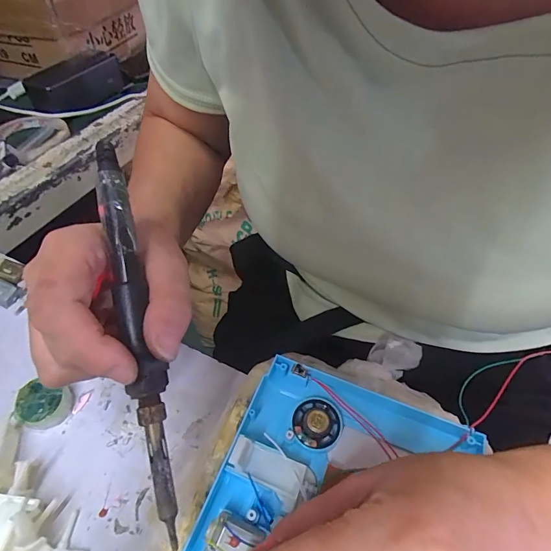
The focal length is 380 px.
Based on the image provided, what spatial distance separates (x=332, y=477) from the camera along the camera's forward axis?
20.4 cm

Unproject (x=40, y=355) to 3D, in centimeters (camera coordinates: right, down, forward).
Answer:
(-11.4, 3.9, 18.2)

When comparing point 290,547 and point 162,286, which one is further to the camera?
point 162,286

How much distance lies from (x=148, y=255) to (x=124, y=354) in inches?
2.31

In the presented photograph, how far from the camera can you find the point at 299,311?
0.38 metres

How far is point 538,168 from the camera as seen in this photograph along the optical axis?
17.3 cm

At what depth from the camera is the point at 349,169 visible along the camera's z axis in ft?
0.69

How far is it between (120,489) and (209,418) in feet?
0.22

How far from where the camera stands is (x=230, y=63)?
245 millimetres

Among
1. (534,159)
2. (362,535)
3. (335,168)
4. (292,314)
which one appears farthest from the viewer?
(292,314)

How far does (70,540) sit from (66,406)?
8.1 centimetres

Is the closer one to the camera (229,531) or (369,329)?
(229,531)

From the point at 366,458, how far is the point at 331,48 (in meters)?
0.22

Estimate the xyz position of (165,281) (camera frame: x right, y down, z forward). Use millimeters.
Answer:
(-55, 3, 189)

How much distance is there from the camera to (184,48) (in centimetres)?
27.9

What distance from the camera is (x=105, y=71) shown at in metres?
0.55

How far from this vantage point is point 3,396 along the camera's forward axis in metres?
0.28

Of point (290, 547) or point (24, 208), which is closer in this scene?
point (290, 547)

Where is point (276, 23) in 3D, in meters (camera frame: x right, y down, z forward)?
(0.001, -0.134, 0.200)

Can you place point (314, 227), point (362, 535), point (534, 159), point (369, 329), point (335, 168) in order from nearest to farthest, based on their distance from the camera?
point (362, 535), point (534, 159), point (335, 168), point (314, 227), point (369, 329)

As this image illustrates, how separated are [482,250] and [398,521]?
146mm

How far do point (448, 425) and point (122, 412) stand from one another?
216 millimetres

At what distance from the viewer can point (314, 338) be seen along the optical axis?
1.183 feet
